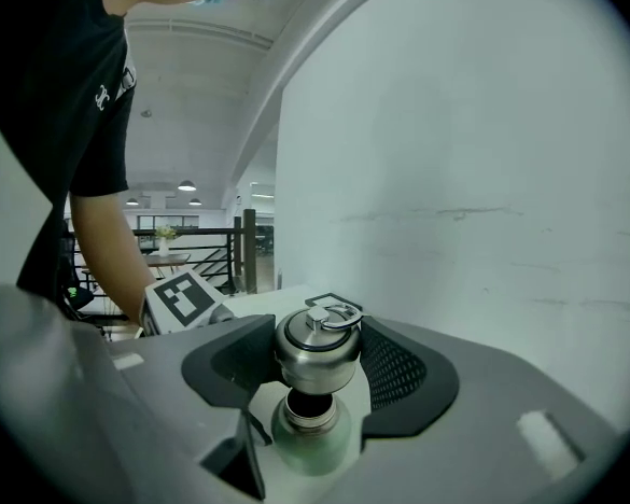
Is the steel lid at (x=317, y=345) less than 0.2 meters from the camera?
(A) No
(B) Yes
(B) Yes
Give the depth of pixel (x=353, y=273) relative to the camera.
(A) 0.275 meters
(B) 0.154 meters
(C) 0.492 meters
(C) 0.492 meters
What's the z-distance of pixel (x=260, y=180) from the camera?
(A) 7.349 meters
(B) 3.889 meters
(B) 3.889 meters
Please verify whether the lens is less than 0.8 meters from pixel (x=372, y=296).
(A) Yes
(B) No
(A) Yes
